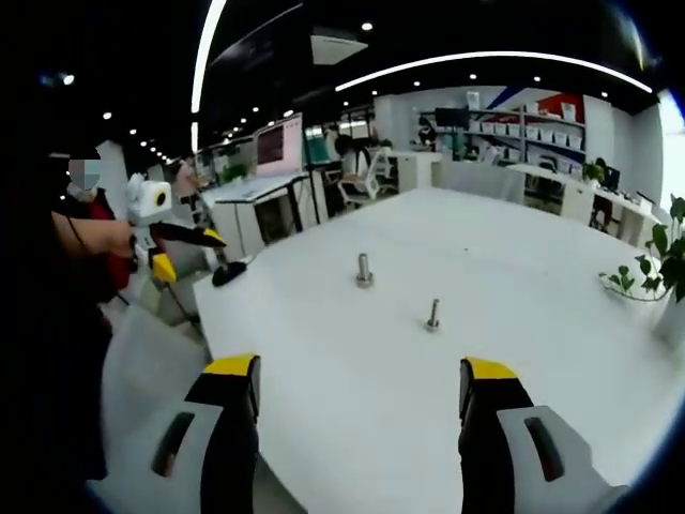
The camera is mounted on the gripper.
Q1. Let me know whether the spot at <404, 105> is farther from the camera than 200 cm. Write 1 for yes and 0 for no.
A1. 1

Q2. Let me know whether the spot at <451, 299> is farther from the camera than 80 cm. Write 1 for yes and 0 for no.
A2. 0

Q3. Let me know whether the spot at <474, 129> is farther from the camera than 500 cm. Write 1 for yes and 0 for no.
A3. 0

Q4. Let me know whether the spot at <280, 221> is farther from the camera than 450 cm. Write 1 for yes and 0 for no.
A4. 0

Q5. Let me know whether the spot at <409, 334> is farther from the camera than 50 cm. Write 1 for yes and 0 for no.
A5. 0

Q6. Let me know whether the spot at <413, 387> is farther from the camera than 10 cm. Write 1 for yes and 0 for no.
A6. 1

